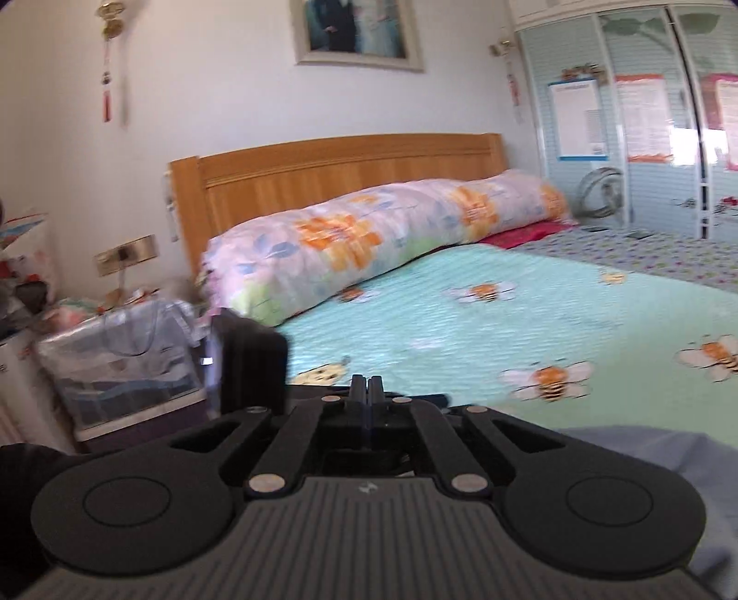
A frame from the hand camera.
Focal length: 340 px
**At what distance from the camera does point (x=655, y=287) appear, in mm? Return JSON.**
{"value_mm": 641}

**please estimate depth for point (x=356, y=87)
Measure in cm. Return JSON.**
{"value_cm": 138.7}

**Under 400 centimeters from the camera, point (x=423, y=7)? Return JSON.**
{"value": true}

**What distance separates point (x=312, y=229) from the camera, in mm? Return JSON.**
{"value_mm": 837}

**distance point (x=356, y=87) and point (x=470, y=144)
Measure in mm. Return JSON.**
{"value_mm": 674}

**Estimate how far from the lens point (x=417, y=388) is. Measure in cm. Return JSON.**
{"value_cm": 48.8}

